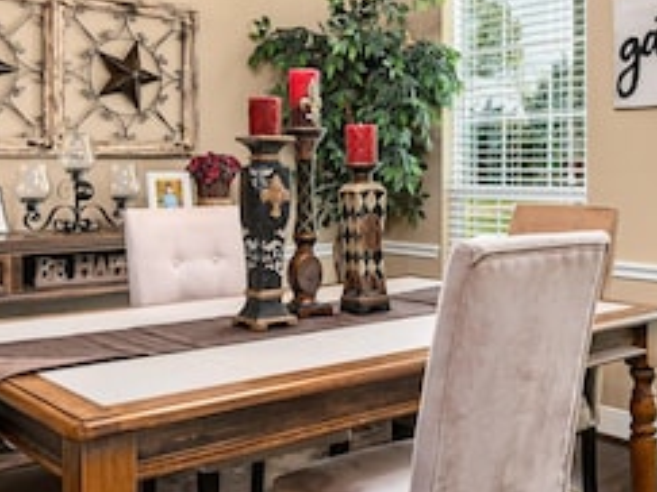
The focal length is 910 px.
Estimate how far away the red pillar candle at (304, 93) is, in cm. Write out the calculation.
Endpoints: (306, 67), (305, 126)
Actual size ≈ 14.5 cm
Size in pixels = sqrt((306 - 305)^2 + (126 - 67)^2) = 59 px
Distance from the camera = focal length * actual size / size in pixels = 910 * 14.5 / 59 = 223.6 cm
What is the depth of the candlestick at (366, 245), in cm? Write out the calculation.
Endpoints: (360, 175), (364, 315)
Actual size ≈ 36.9 cm
Size in pixels = sqrt((364 - 360)^2 + (315 - 175)^2) = 140 px
Distance from the camera = focal length * actual size / size in pixels = 910 * 36.9 / 140 = 239.8 cm
